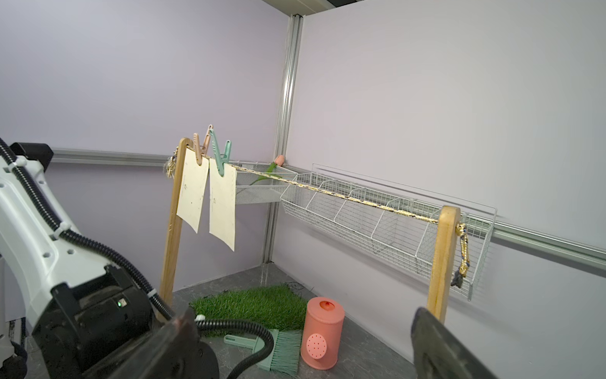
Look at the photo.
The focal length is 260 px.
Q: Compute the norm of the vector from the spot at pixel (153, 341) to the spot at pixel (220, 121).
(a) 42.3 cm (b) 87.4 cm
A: (b) 87.4 cm
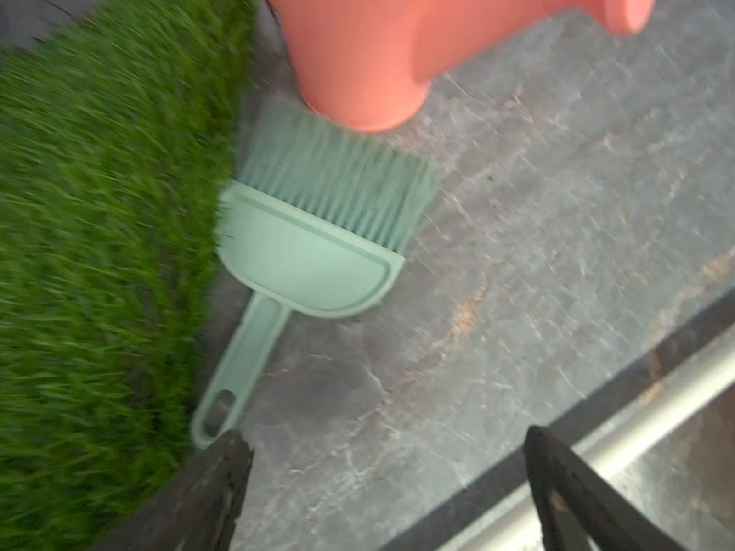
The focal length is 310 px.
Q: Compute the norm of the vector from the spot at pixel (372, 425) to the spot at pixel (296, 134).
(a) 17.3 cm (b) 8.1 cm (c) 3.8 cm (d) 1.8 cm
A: (a) 17.3 cm
